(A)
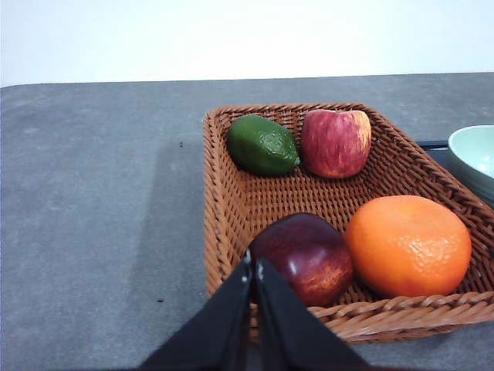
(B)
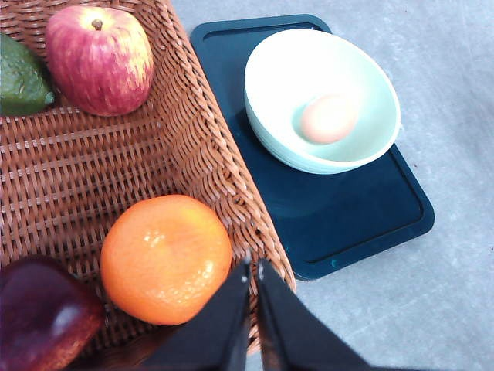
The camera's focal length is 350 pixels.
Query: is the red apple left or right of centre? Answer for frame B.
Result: Left
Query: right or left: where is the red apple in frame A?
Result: Right
